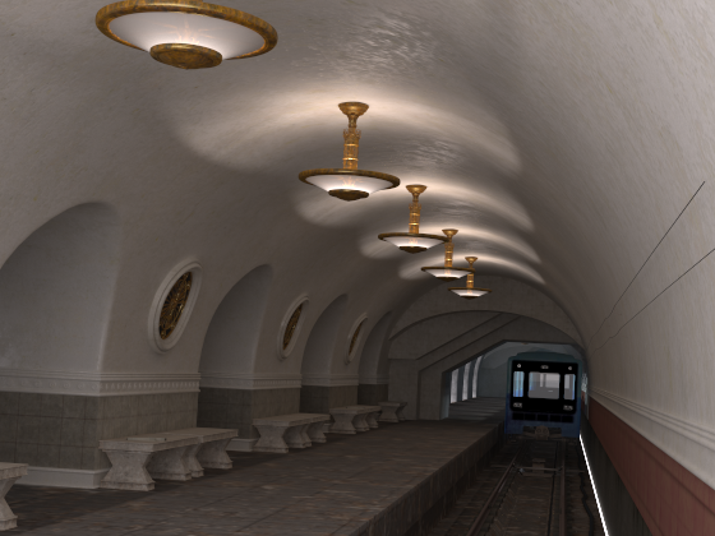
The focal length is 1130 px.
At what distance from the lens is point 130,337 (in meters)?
12.9

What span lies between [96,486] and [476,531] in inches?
258

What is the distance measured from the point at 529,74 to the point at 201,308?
28.0ft

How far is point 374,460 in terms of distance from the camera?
686 inches

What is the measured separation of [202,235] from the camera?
44.6 feet

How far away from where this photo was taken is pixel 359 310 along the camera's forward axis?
81.5 ft

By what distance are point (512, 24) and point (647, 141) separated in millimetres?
1489

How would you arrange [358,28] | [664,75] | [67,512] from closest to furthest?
[664,75], [358,28], [67,512]

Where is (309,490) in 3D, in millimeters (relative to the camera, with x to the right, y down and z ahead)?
(-539, 2523, 12798)

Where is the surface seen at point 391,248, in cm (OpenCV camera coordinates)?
(65, -38, 2164)

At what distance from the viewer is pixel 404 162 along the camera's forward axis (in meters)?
14.3

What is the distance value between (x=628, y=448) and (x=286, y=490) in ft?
12.5

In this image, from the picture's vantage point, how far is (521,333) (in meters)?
32.2

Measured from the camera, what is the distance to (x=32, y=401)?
40.3 feet

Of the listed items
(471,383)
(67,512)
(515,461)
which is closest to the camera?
(67,512)

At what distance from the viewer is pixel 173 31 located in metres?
6.16

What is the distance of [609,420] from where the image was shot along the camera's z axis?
54.3 ft

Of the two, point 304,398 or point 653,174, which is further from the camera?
point 304,398

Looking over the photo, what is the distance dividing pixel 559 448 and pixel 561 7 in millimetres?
32958

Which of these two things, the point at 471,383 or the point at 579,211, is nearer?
the point at 579,211

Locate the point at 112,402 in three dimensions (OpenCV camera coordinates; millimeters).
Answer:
(-2679, 1481, 12538)

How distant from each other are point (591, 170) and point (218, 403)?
11.3 m
